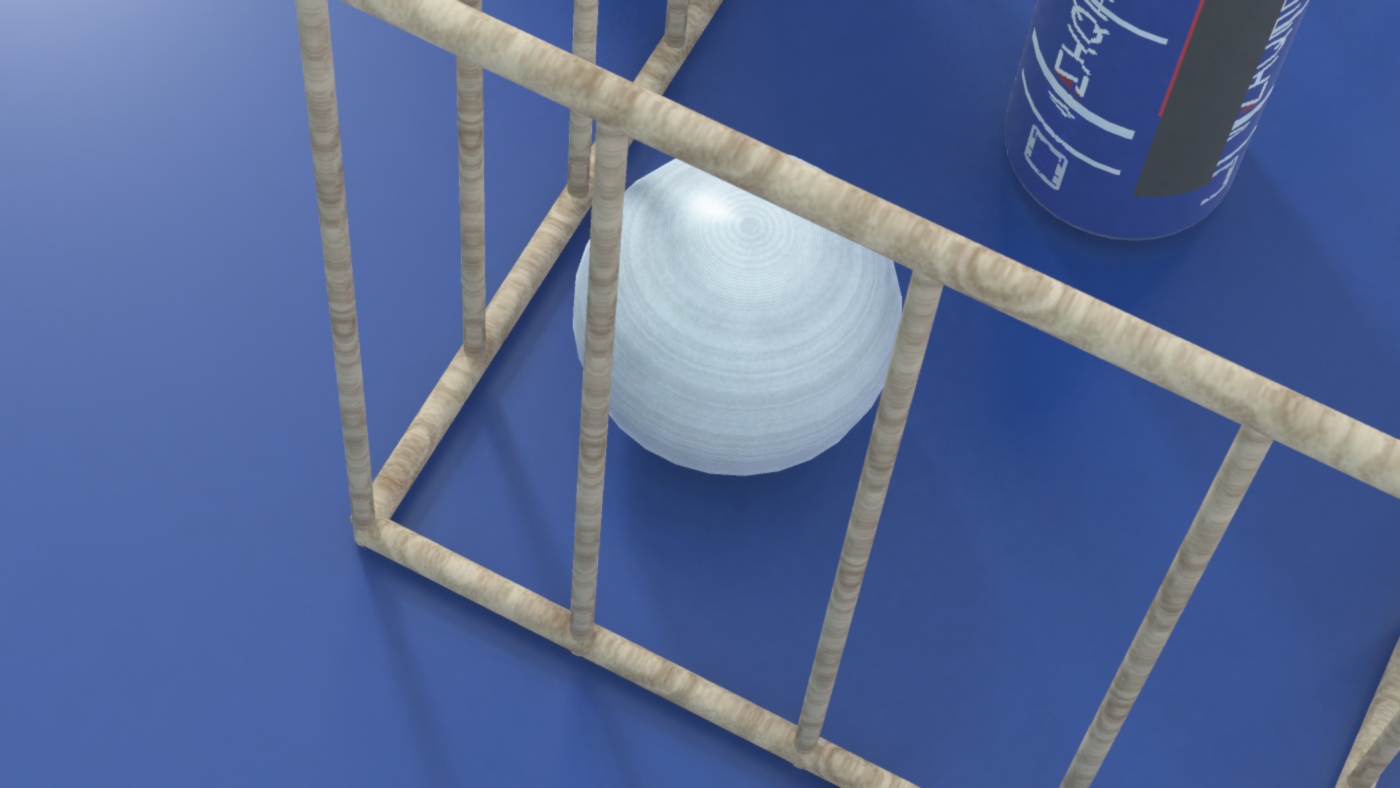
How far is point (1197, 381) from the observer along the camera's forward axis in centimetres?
37.7

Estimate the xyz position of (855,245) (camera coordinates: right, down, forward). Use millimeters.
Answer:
(30, -29, 547)

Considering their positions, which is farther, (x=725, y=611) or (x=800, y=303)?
(x=725, y=611)

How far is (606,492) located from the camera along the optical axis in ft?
1.916

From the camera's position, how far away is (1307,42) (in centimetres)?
65.0

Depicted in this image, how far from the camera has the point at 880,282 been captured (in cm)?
55.1

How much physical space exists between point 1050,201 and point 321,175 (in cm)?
21.5

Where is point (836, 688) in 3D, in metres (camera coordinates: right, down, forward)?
(0.028, 0.060, 0.566)

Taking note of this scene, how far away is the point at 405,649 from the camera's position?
0.565 metres

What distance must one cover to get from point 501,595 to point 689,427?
0.176 feet

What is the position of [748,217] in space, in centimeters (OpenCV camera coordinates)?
(0.9, -3.4, 53.9)

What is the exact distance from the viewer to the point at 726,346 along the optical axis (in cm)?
53.5

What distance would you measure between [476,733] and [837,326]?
10.9cm

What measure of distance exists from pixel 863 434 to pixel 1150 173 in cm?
8.2

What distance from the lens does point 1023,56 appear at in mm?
605

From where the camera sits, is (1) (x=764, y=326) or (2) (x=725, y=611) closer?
(1) (x=764, y=326)

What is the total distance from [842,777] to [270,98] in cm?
20.3

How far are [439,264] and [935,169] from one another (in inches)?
4.46

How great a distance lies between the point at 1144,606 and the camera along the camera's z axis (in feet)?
1.901

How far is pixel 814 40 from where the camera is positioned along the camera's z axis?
642 millimetres
